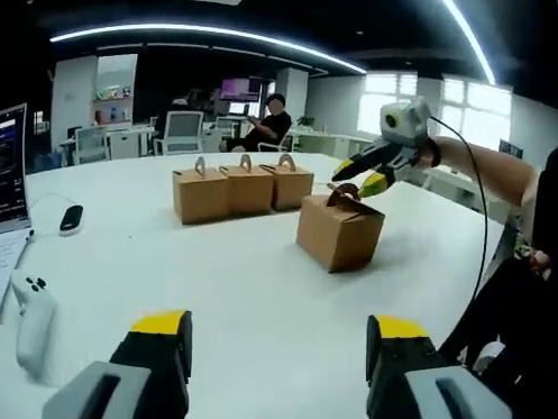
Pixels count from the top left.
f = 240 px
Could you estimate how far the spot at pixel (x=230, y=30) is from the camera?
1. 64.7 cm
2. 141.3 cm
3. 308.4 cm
3.
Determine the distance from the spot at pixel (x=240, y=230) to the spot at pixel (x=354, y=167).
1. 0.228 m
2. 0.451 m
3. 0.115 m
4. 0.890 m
1.
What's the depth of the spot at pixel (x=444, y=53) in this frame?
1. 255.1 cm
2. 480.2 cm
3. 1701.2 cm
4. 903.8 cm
1.
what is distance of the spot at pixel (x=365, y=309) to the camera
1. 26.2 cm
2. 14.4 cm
1.
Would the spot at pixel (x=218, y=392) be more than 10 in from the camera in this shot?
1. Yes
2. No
2.
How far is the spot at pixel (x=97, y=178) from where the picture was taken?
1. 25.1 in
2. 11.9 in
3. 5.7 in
1.
